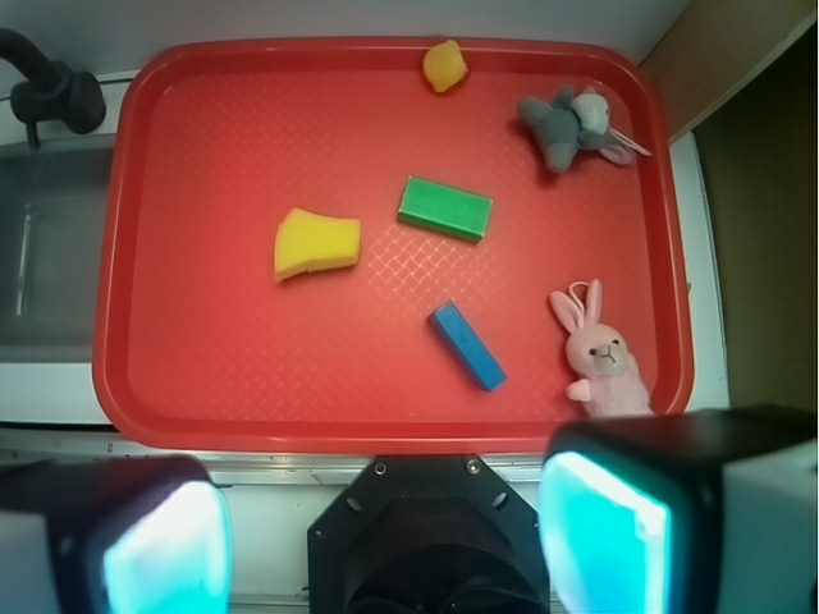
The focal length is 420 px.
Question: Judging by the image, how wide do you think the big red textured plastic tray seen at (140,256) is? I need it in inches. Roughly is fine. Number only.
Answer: 16

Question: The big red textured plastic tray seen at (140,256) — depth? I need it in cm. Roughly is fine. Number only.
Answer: 30

